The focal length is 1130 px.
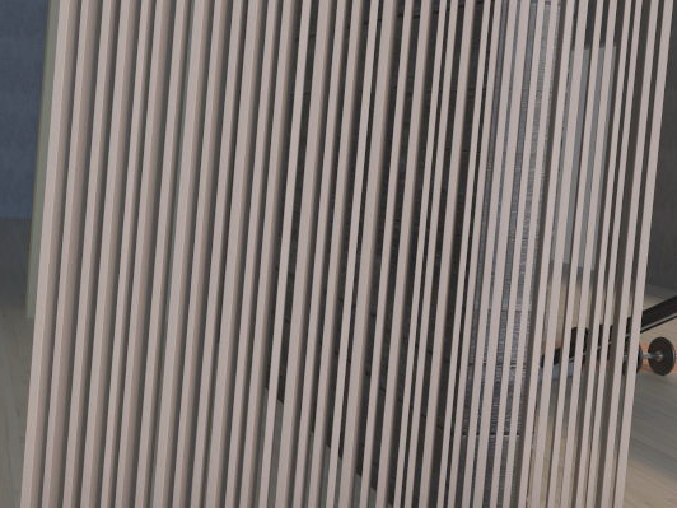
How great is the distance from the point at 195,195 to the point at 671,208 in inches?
306

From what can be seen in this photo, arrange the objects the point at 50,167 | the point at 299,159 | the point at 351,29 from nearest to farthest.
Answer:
the point at 50,167 < the point at 351,29 < the point at 299,159

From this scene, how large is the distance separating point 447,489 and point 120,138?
4.13 feet

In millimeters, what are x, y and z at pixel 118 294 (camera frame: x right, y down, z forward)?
(-351, 64, 1820)

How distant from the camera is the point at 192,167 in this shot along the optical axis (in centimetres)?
184

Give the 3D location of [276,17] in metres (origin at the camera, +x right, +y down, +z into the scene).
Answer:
(-0.10, -0.39, 1.86)

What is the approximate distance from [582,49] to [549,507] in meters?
0.85

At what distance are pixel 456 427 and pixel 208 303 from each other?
1.67ft

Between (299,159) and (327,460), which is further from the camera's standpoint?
(299,159)

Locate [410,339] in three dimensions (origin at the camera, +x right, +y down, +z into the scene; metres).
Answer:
(0.13, 0.15, 1.98)

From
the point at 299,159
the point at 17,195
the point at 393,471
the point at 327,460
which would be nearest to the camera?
the point at 393,471

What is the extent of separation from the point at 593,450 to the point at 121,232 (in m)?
0.97

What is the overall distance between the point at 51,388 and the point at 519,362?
822mm

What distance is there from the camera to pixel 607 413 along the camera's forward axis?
216 cm

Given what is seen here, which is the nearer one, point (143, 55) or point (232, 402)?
point (143, 55)

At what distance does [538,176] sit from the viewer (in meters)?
2.03

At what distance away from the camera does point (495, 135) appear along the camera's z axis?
2.02 metres

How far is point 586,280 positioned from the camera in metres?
2.08

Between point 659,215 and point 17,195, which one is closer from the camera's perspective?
point 659,215

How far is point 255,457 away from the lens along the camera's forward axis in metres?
1.95

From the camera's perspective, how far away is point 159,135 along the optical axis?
6.03ft

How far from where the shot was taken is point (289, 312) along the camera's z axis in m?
3.96

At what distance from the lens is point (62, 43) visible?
1746 millimetres
